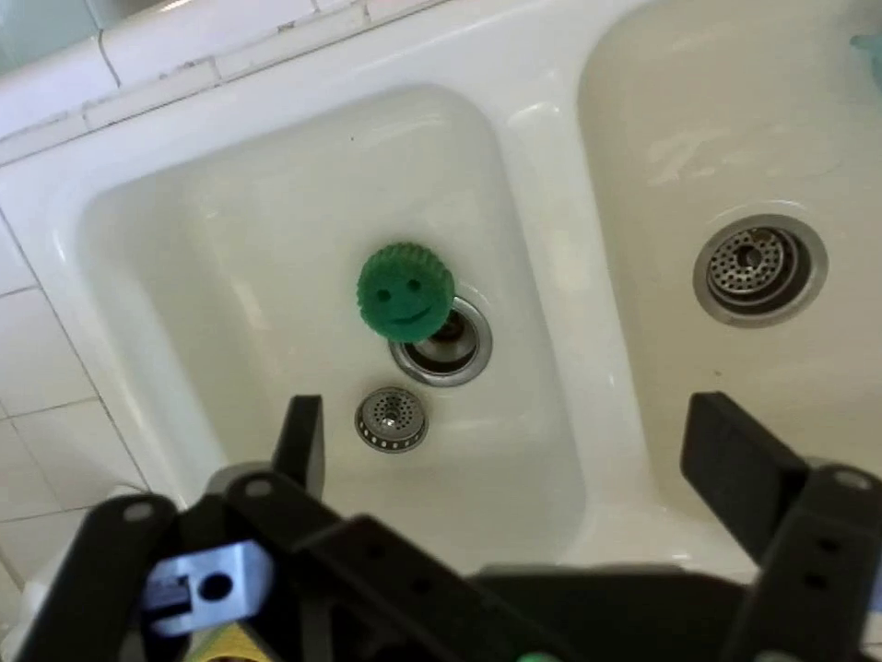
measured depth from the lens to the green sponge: 67.4 cm
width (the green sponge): 9.7 cm
